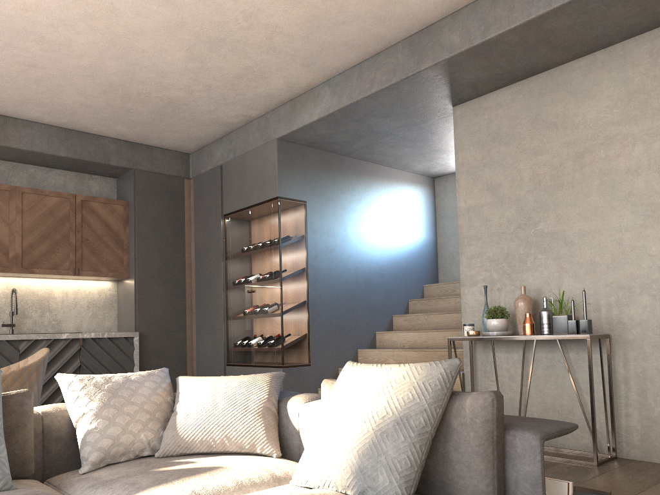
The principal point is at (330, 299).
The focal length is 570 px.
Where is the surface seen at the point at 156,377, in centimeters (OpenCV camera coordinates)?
(-80, 36, 262)

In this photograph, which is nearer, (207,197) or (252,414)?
(252,414)

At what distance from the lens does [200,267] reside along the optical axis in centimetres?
648

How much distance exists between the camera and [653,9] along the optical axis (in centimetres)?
341

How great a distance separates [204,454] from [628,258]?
297 centimetres

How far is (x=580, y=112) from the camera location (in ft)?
13.1

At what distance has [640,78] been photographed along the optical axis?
370cm

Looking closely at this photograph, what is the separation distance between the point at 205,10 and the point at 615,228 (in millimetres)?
3100

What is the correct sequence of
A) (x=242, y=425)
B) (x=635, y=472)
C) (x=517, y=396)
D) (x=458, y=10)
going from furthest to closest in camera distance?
(x=517, y=396) → (x=458, y=10) → (x=635, y=472) → (x=242, y=425)

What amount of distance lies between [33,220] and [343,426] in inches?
199

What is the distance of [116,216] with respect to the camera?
6.26 metres

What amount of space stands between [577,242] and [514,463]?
276 cm

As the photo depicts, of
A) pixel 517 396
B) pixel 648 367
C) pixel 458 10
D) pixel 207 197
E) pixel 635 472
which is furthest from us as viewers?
pixel 207 197

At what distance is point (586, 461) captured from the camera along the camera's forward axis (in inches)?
145

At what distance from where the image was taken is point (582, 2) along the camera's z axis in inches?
131

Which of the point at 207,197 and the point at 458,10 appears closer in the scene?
the point at 458,10

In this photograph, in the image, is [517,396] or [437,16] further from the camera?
[517,396]

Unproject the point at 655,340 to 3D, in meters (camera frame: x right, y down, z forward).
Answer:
(2.06, 0.26, 3.61)

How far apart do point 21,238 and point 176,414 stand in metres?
4.12

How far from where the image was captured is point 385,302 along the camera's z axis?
6314 mm

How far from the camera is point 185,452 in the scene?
2.34m

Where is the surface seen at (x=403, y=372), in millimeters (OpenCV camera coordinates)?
(234, 232, 1823)

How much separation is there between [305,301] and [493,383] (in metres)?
1.98
